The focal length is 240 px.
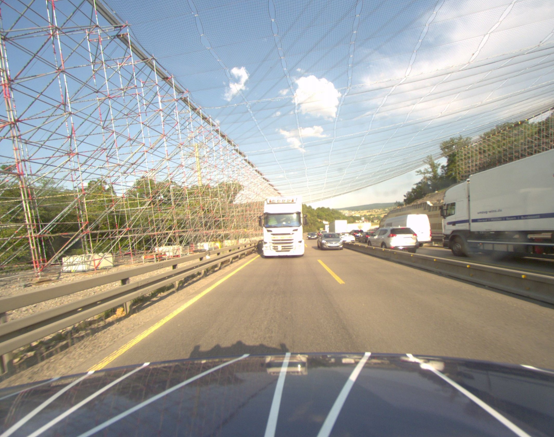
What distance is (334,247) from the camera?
63.4ft

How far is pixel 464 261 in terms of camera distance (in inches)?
415

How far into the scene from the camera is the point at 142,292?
4.71 metres

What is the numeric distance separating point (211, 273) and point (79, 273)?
8729 millimetres

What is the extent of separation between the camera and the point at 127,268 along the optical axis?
14.7m

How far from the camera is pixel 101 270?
1362 centimetres

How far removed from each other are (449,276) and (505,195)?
508cm

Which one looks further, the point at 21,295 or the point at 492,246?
the point at 492,246

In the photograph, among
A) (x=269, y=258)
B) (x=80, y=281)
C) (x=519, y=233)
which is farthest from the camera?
(x=269, y=258)

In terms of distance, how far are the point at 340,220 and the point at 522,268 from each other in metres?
44.4

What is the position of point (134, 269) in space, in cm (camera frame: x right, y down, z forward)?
(-819, 299, 1395)

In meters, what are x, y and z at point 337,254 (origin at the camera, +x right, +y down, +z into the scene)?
(4.40, 2.54, 16.40)

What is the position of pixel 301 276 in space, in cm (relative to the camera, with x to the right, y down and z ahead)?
(97, 219, 867)

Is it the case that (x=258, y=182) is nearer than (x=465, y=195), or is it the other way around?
(x=465, y=195)

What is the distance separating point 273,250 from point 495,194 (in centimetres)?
1051

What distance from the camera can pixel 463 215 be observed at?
11.2 metres

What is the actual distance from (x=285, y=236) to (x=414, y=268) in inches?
271

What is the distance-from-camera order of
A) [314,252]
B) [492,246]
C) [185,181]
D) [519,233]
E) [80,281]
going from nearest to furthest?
1. [519,233]
2. [492,246]
3. [80,281]
4. [314,252]
5. [185,181]

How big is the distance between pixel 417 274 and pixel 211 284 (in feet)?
23.6

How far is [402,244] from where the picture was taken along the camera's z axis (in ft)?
40.6

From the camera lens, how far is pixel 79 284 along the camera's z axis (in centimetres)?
1019

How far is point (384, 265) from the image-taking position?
403 inches

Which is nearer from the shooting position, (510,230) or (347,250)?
(510,230)
